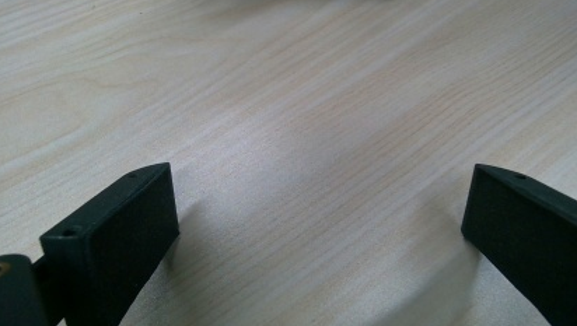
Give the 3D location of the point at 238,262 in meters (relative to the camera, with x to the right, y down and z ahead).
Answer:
(-0.015, 0.029, 0.090)

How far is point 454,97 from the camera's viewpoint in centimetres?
11.8

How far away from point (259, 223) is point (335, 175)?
29 mm

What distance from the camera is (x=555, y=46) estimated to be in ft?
0.426

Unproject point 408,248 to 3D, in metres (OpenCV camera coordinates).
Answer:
(0.037, 0.026, 0.093)

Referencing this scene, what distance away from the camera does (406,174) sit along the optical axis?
103 mm

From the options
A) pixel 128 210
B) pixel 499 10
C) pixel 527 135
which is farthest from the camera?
pixel 499 10

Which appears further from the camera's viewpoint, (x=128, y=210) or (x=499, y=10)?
(x=499, y=10)

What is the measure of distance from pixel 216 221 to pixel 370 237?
4.8cm

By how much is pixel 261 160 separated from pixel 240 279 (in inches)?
1.50

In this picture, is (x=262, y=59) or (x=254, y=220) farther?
(x=262, y=59)

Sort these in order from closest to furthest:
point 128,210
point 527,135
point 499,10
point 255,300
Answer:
point 128,210, point 255,300, point 527,135, point 499,10

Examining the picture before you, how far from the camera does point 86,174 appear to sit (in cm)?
9.7

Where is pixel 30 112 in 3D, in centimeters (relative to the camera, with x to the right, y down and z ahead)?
(-9.1, -1.8, 10.6)

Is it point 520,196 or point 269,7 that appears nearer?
point 520,196

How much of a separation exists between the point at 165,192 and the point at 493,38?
0.483 ft

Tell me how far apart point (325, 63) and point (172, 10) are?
0.238ft

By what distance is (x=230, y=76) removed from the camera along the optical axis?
117 mm

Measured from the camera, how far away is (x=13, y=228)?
8.9 cm

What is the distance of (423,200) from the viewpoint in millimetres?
100

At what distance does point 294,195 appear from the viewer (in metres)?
0.099

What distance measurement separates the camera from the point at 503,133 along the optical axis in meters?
0.111

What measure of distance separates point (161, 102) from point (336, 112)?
6.4 centimetres
